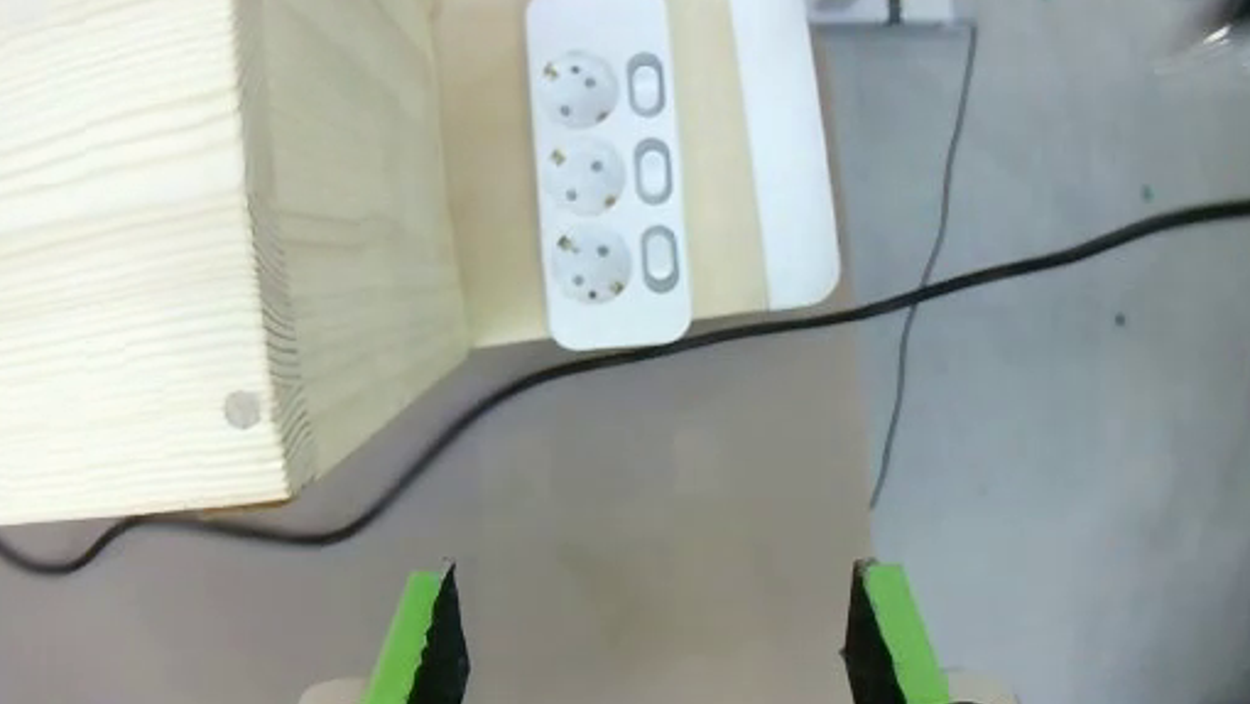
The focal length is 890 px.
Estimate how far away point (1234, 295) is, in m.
1.49
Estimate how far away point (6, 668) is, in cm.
50.9
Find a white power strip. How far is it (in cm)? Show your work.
Position in the image: (599, 45)
Endpoints: (537, 168), (679, 158)
Size in pixels = sqrt((679 - 537)^2 + (168 - 158)^2) = 142 px
Physical size: about 6.7 cm
Depth = focal length * physical size / size in pixels = 890 * 6.7 / 142 = 42.0 cm
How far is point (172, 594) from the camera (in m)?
0.51
